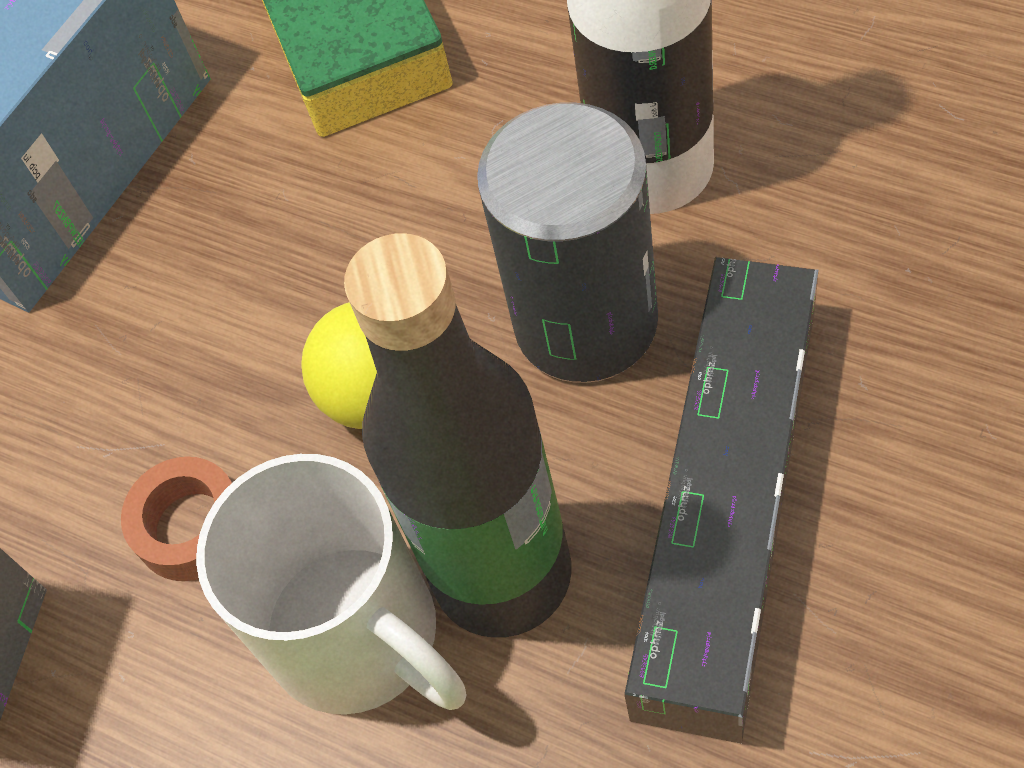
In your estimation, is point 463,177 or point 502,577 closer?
point 502,577

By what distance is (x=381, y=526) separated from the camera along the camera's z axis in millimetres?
599

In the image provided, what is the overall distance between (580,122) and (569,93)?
0.555ft

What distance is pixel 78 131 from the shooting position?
0.708 metres

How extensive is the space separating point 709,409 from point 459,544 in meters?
0.138

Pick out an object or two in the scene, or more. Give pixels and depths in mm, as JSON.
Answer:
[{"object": "mug", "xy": [310, 572], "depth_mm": 639}]

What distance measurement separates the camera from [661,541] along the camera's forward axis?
0.589 m

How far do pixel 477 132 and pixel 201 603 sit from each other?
26.9cm

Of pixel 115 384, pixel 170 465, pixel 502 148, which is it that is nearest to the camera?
pixel 502 148

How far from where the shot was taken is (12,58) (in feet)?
2.225

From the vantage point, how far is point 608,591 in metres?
0.623

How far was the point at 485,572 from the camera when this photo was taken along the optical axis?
55.5cm

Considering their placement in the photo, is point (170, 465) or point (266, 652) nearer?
point (266, 652)

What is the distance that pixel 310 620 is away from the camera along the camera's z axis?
0.629m

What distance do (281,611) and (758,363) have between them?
0.742 ft

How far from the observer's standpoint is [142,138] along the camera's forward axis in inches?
29.66

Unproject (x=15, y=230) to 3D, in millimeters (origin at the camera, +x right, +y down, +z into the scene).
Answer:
(-231, -71, 696)

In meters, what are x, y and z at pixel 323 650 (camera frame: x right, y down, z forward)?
(-0.069, 0.097, 0.545)
